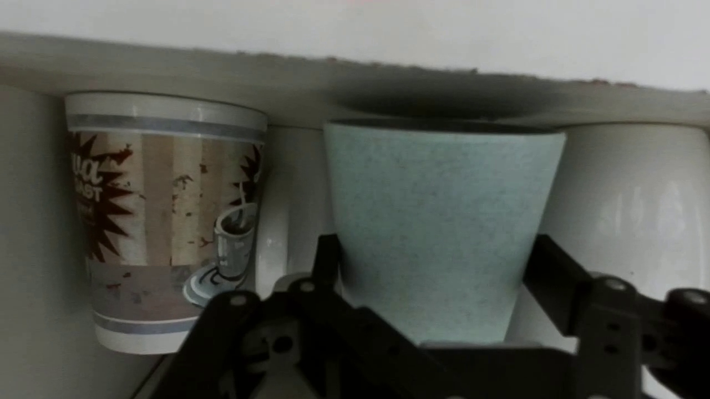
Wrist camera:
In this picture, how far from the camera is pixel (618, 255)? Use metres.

0.168

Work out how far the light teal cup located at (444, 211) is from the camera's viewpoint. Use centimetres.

12.0

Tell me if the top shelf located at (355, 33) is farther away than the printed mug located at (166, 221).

No.

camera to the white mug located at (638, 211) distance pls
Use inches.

6.5

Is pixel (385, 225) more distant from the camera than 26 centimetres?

No.

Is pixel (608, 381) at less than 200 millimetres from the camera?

Yes.

